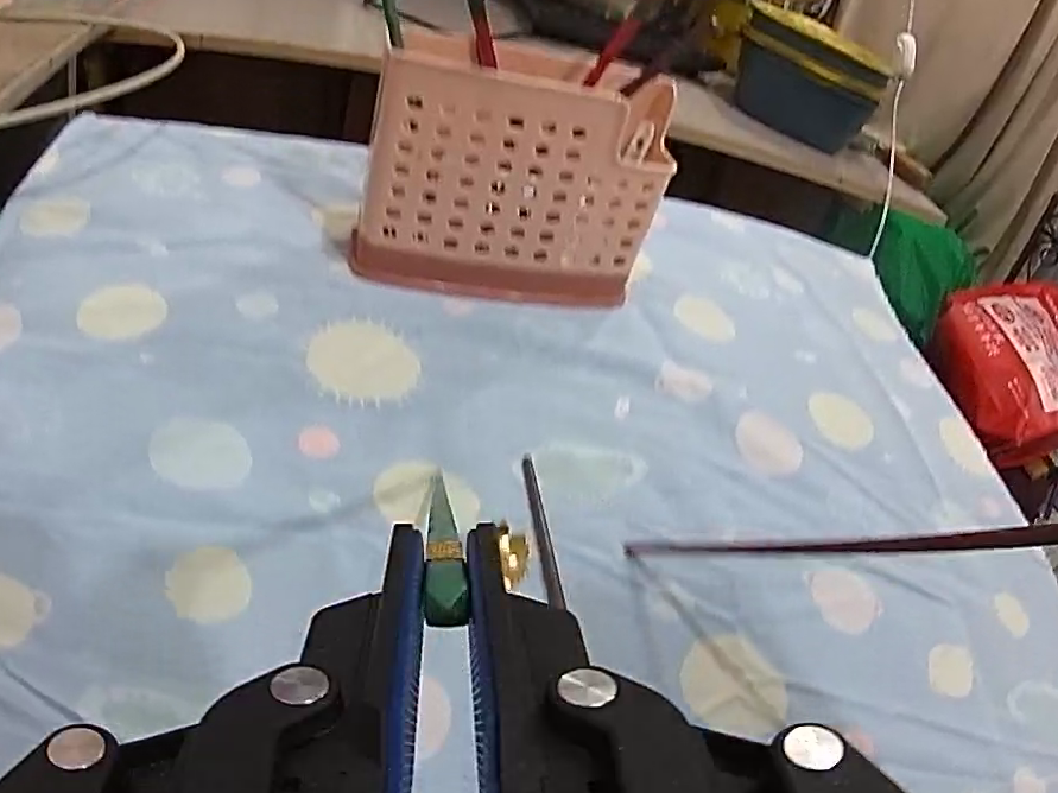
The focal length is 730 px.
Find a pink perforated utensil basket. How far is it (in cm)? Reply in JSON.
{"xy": [518, 181], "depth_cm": 41.2}
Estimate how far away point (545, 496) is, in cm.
34.3
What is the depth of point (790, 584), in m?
0.33
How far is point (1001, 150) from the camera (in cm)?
110.4
